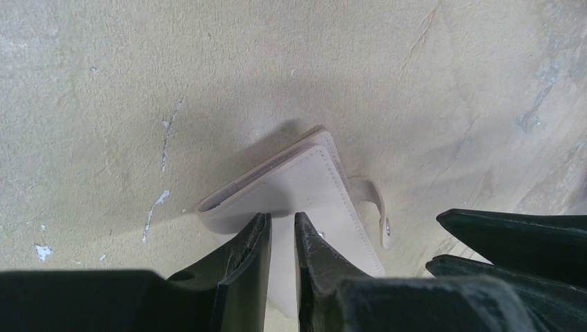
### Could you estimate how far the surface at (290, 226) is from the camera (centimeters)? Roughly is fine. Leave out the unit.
16

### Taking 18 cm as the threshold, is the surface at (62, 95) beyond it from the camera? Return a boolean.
false

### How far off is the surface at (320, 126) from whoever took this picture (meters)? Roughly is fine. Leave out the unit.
0.16

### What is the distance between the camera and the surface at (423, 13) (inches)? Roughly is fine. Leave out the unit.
6

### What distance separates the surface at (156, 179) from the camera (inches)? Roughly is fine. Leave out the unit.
5

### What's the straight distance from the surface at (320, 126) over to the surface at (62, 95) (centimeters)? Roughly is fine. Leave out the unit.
11

